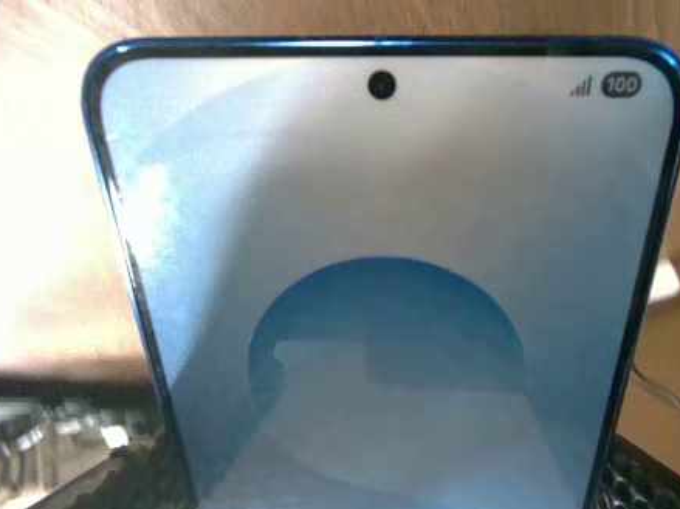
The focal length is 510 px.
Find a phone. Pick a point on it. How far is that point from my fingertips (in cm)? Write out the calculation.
Where the fingertips would meet: at (396, 457), depth ≈ 9.5 cm
Phone: at (388, 195), depth ≈ 6.6 cm
Ahead = object depth - fingertip depth = 6.6 - 9.5 = -2.9 cm
Right of the fingertips ≈ -0.1 cm
Down from the fingertips ≈ -4.5 cm
Distance = sqrt(ahead^2 + right^2 + down^2) = sqrt((-2.9)^2 + (-0.1)^2 + (-4.5)^2) = 5.4 cm
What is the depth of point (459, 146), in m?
0.063
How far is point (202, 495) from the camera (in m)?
0.090
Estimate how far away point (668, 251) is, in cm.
50.0
